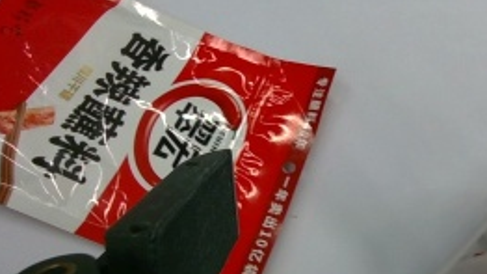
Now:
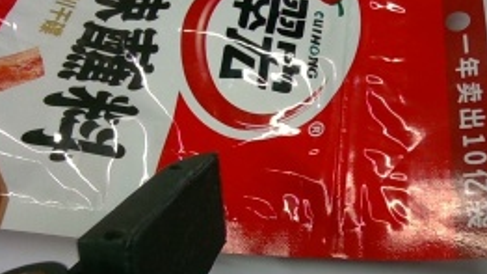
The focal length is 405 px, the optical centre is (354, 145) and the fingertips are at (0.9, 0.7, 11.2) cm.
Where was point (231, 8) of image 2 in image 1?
[174, 113]
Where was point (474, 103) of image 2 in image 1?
[275, 215]
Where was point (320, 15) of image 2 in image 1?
[222, 135]
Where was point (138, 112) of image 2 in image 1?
[100, 160]
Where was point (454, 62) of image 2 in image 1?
[276, 189]
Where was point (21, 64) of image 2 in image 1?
[42, 114]
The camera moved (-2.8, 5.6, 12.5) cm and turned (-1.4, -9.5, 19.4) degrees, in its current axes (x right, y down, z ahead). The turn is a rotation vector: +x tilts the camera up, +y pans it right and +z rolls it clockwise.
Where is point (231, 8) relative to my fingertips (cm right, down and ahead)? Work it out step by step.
Match in image 1: (174, 113)
Lens distortion: small
Corrected for the turn = (174, 113) rotated by (1.4, 9.5, -19.4) degrees = (246, 153)
Disparity in y = 153 - 8 = 145 px
Pixels from centre = 153 - 145 = 8 px
Depth = (focal length * move down - pixels from centre * move ahead) / disparity = (405 * 5.6 - 8 * 12.5) / 145 = (2268 - 100) / 145 = 2168 / 145 = 15.0 cm
Right of the camera = (x - centre x) * depth / focal length = (231 - 354) * 15.0 / 405 = -4.6 cm
Down from the camera = (y - centre y) * depth / focal length = (8 - 145) * 15.0 / 405 = -5.1 cm
From the fingertips = (right, down, depth) - fingertips = (-4.6, -5.1, 15.0) - (0.9, 0.7, 11.2) = (-5.5, -5.8, 3.8) cm
Would the fingertips close on that exact spot? no
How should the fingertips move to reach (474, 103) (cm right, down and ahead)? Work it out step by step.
Match in image 1: (275, 215)
Lens distortion: small
Corrected for the turn = (275, 215) rotated by (1.4, 9.5, -19.4) degrees = (367, 215)
Disparity in y = 215 - 103 = 112 px
Pixels from centre = 215 - 145 = 70 px
Depth = (focal length * move down - pixels from centre * move ahead) / disparity = (405 * 5.6 - 70 * 12.5) / 112 = (2268 - 875) / 112 = 1393 / 112 = 12.4 cm
Right of the camera = (x - centre x) * depth / focal length = (474 - 354) * 12.4 / 405 = 3.7 cm
Down from the camera = (y - centre y) * depth / focal length = (103 - 145) * 12.4 / 405 = -1.3 cm
From the fingertips = (right, down, depth) - fingertips = (3.7, -1.3, 12.4) - (0.9, 0.7, 11.2) = (2.8, -2.0, 1.2) cm
Would the fingertips close on that exact spot? no
